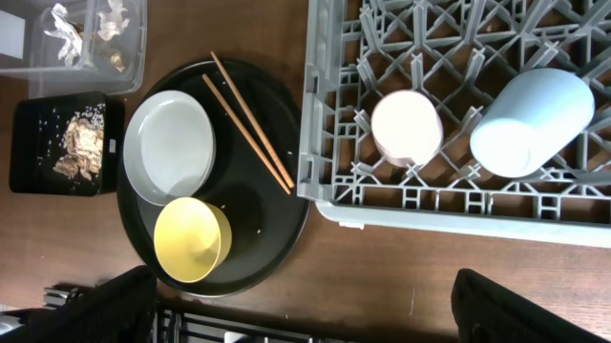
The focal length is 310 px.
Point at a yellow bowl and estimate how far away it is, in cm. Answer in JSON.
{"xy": [192, 238], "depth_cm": 48.9}
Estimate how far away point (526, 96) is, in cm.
25.9
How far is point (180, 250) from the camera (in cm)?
47.7
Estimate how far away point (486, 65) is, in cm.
34.8
